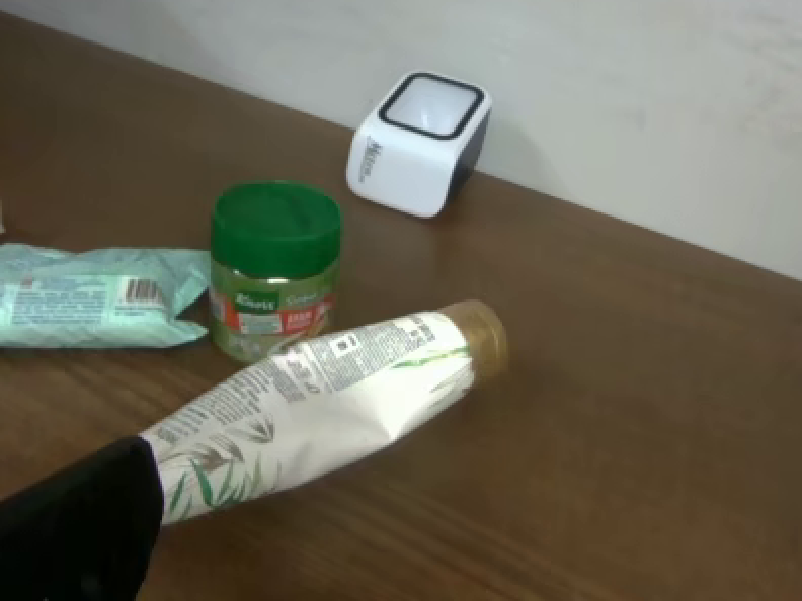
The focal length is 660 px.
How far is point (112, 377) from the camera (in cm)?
33.0
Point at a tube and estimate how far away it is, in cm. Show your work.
Pixel: (345, 391)
Edges: (297, 344), (349, 463)
Size in the image = √((349 - 297)² + (463 - 344)²) = 130 px
True size ≈ 6.1 cm
Depth = focal length · true size / size in the image = 660 · 6.1 / 130 = 31.0 cm
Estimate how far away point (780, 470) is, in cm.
37.1
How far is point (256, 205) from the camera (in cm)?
34.1
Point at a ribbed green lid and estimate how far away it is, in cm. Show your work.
Pixel: (276, 217)
Edges: (213, 230), (341, 230)
Size in the image = 341 - 213 = 128 px
True size ≈ 6.2 cm
Depth = focal length · true size / size in the image = 660 · 6.2 / 128 = 32.0 cm
